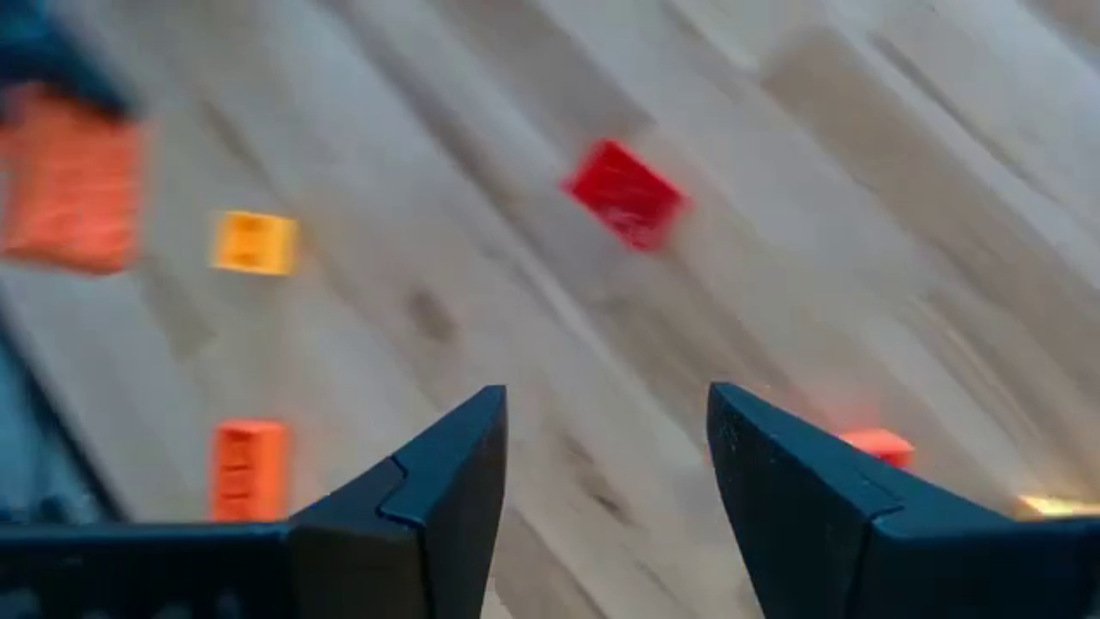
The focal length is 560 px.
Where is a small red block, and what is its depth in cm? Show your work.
Pixel: (626, 189)
Edges: (583, 162), (669, 230)
Size in the image = √((669 − 583)² + (230 − 162)²) = 110 px
Actual size ≈ 5.1 cm
Distance = focal length × actual size ÷ size in the image = 560 × 5.1 ÷ 110 = 26.0 cm
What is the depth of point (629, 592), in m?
0.269
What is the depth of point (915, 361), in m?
0.236
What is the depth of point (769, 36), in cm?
24.8
